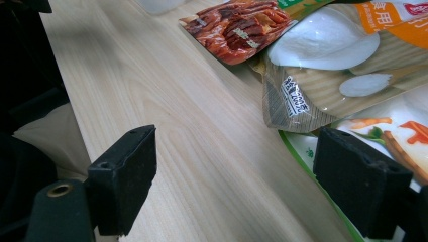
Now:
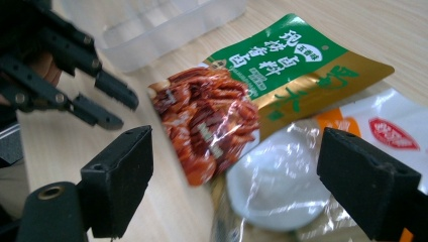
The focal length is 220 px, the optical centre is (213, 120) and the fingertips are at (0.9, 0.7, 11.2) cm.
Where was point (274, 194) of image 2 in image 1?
[320, 51]
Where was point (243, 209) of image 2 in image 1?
[293, 61]
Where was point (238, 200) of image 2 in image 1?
[286, 58]
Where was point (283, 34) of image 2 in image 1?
out of view
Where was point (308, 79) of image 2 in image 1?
out of view
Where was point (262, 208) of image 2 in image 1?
[312, 57]
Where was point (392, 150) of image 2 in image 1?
out of view
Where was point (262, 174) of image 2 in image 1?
[306, 41]
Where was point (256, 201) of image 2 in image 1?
[305, 55]
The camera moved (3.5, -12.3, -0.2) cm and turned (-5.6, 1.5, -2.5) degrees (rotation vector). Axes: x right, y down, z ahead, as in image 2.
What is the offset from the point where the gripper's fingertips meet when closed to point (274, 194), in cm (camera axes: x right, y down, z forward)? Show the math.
Same point in image 1: (320, 51)
Lens distortion: small
Corrected for the turn = (320, 51) rotated by (5.6, -1.5, 2.5) degrees = (320, 32)
Disparity in y = 32 - 194 = -162 px
Pixels from centre = 32 - 120 = -88 px
Depth = (focal length * move down - pixels from centre * move ahead) / disparity = (220 * (-12.3) - (-88) * (-0.2)) / (-162) = (-2706 - 17.6) / (-162) = -2723.6 / (-162) = 16.8 cm
Right of the camera = (x - centre x) * depth / focal length = (274 - 213) * 16.8 / 220 = 4.7 cm
Down from the camera = (y - centre y) * depth / focal length = (194 - 120) * 16.8 / 220 = 5.7 cm
From the fingertips = (right, down, depth) - fingertips = (4.7, 5.7, 16.8) - (0.9, 0.7, 11.2) = (3.8, 5.0, 5.6) cm
Would closing now pinch that exact spot? no
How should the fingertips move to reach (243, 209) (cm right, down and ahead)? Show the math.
Same point in image 1: (293, 61)
Lens distortion: small
Corrected for the turn = (293, 61) rotated by (5.6, -1.5, 2.5) degrees = (292, 41)
Disparity in y = 41 - 209 = -168 px
Pixels from centre = 41 - 120 = -79 px
Depth = (focal length * move down - pixels from centre * move ahead) / disparity = (220 * (-12.3) - (-79) * (-0.2)) / (-168) = (-2706 - 15.8) / (-168) = -2721.8 / (-168) = 16.2 cm
Right of the camera = (x - centre x) * depth / focal length = (243 - 213) * 16.2 / 220 = 2.2 cm
Down from the camera = (y - centre y) * depth / focal length = (209 - 120) * 16.2 / 220 = 6.6 cm
From the fingertips = (right, down, depth) - fingertips = (2.2, 6.6, 16.2) - (0.9, 0.7, 11.2) = (1.3, 5.9, 5.0) cm
Would closing now pinch that exact spot? no
